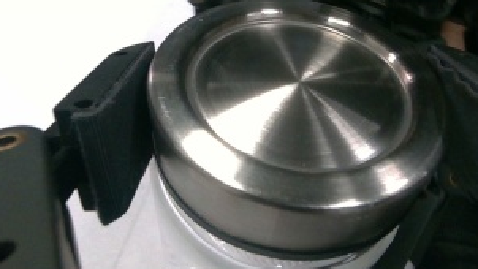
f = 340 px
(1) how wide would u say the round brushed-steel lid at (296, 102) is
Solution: Something like 6.3 cm.
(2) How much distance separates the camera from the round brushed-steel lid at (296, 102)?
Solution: Close to 7.9 cm.
